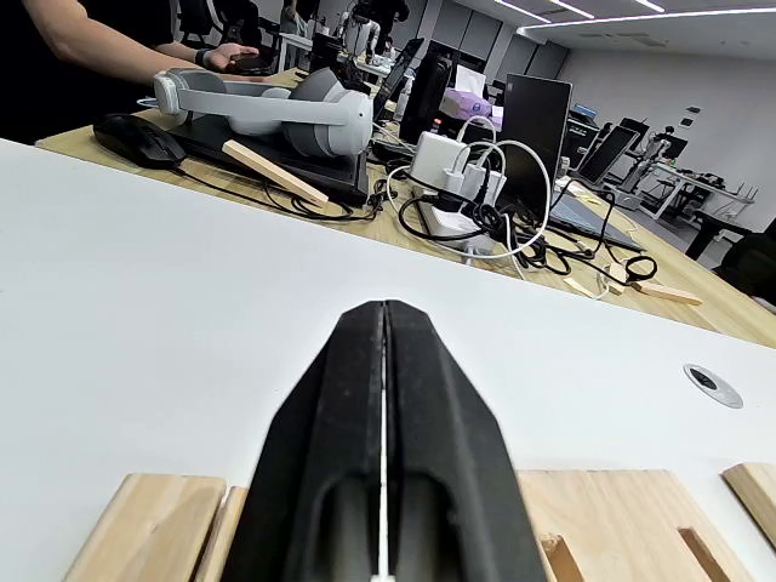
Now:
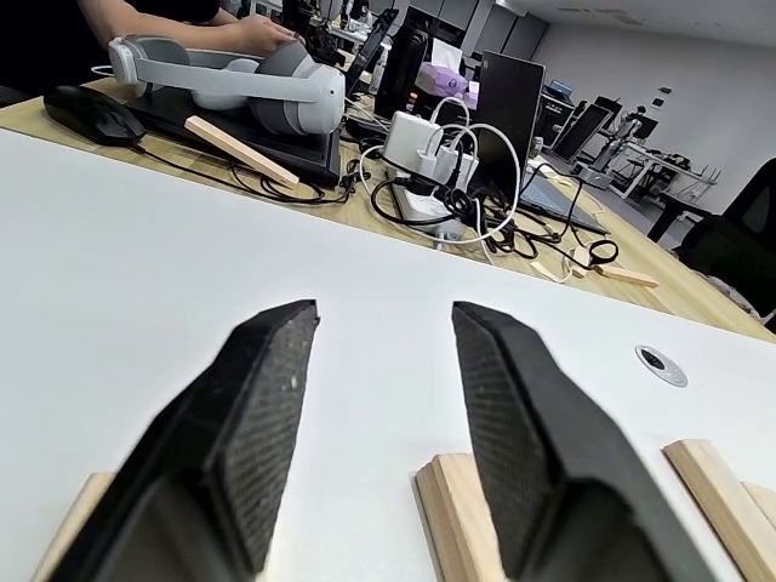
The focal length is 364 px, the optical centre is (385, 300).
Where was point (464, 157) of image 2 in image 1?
[492, 173]
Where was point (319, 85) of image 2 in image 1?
[348, 109]
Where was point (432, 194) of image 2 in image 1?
[459, 211]
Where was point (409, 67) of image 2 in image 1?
[433, 94]
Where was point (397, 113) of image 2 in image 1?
[423, 133]
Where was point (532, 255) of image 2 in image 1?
[565, 271]
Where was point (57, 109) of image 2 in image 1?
[105, 135]
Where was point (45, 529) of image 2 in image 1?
[76, 533]
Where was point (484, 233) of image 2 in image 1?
[514, 248]
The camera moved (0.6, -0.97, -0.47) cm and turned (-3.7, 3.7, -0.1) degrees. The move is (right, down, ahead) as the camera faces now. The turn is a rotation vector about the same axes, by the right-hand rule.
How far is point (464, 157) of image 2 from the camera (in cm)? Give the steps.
Match in image 1: (492, 173)
Lens distortion: small
Corrected for the turn = (492, 173) rotated by (3.7, -3.7, 0.1) degrees = (469, 149)
Disparity in y = 149 - 157 = -8 px, too small to triangulate
Depth: about 52.2 cm
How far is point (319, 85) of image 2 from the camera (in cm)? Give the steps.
Match in image 1: (348, 109)
Lens distortion: small
Corrected for the turn = (348, 109) rotated by (3.7, -3.7, 0.1) degrees = (323, 76)
Disparity in y = 76 - 85 = -9 px, too small to triangulate
Depth: about 45.7 cm
